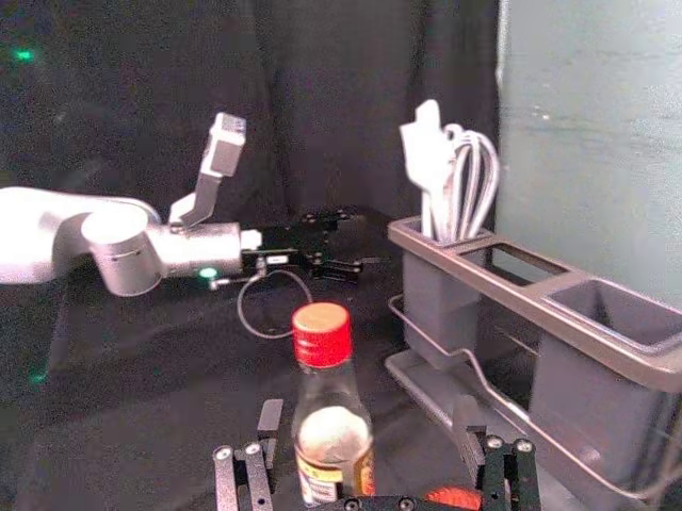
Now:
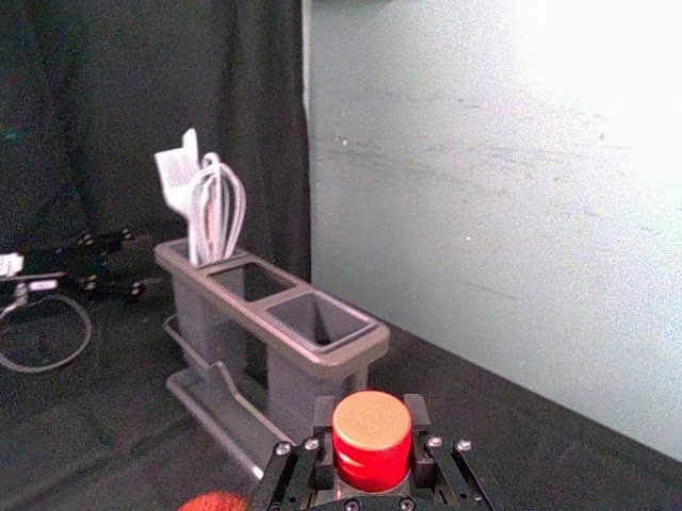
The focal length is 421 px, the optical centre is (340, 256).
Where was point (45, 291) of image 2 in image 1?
[279, 265]
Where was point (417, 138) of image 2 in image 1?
[649, 104]
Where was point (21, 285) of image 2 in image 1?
[261, 259]
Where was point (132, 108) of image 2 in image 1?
[329, 96]
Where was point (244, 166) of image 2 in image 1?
hidden
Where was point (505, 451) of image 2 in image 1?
out of view
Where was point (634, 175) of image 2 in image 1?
out of view
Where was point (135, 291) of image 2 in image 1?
[356, 269]
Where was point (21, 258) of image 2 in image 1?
[260, 234]
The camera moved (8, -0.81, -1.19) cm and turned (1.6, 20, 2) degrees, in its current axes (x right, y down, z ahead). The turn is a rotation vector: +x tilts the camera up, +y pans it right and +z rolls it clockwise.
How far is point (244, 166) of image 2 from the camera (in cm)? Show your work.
Same point in image 1: hidden, so can't triangulate
Depth by eye ~ 98.6 cm
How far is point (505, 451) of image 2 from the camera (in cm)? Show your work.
Same point in image 1: out of view, so can't triangulate
Depth by eye ~ 38.9 cm
